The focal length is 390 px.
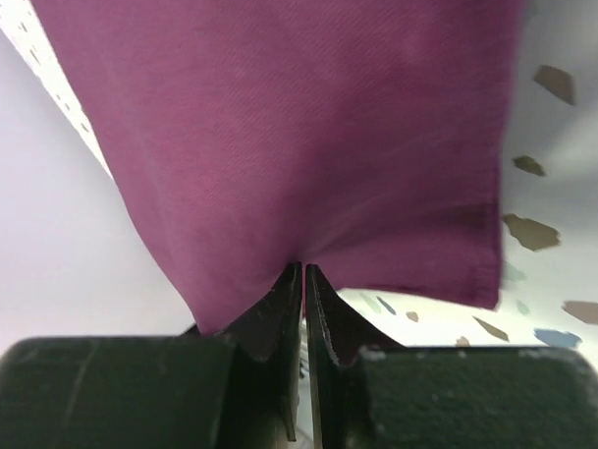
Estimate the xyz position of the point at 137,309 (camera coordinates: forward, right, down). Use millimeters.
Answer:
(737, -307, 163)

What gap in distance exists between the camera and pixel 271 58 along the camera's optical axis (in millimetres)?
115

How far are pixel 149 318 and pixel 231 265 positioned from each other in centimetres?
66.1

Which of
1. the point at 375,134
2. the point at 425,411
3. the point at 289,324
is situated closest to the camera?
the point at 425,411

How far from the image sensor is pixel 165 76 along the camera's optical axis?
127 mm

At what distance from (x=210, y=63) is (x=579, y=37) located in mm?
101

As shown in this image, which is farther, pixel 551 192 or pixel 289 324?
pixel 551 192

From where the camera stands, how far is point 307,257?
168 millimetres

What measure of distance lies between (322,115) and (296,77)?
0.015 m

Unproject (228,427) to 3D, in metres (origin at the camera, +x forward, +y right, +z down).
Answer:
(0.033, -0.006, 0.018)

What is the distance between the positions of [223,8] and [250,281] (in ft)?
0.343

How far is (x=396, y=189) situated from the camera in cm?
15.2

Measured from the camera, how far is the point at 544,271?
0.146 meters

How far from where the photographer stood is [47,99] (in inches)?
24.73

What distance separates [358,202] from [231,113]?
2.43 inches

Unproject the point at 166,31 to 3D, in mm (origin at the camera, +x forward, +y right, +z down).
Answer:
(117, -40, -58)

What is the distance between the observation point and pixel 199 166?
142 millimetres

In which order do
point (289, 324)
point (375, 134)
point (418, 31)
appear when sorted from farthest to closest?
point (375, 134), point (418, 31), point (289, 324)

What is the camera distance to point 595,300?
0.137 metres

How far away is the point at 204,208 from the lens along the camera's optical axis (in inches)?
6.00

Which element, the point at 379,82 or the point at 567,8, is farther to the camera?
the point at 379,82

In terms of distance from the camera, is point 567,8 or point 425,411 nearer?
point 425,411

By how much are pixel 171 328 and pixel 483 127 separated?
76.4cm
